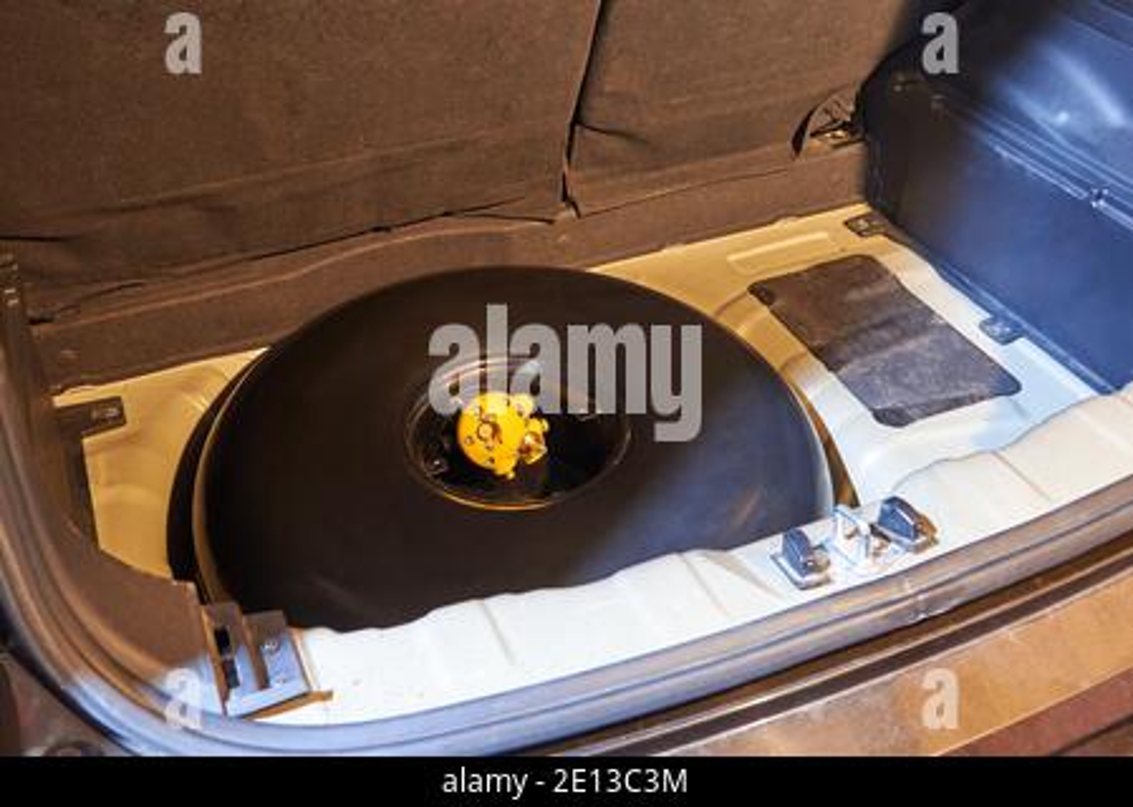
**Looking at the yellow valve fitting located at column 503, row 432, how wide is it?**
9 cm.

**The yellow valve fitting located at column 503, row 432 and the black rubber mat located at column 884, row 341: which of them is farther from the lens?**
The black rubber mat.

